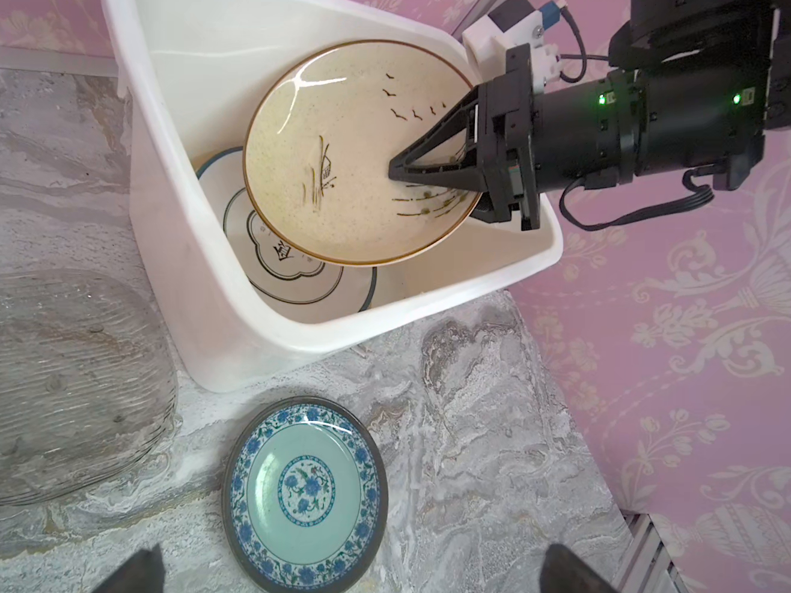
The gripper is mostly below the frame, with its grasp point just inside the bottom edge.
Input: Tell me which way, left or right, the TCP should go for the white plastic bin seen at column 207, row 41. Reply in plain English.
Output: left
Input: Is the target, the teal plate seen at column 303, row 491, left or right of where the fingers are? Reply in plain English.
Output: I'd say left.
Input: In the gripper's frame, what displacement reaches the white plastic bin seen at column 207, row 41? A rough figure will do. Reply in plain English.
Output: The TCP reaches the white plastic bin seen at column 207, row 41 after a tool-frame translation of 0.09 m left, 0.13 m up and 0.27 m forward.
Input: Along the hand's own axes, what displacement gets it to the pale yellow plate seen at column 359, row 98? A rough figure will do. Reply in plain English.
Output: Move 0.01 m right, 0.10 m up and 0.30 m forward.
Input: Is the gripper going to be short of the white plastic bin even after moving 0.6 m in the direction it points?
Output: no
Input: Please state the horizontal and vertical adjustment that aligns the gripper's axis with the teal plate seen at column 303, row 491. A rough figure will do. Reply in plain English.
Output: The alignment correction needed for the teal plate seen at column 303, row 491 in the tool frame is 0.04 m left and 0.18 m down.
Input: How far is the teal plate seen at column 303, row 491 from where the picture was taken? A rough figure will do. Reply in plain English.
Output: Roughly 0.35 m from the viewpoint.
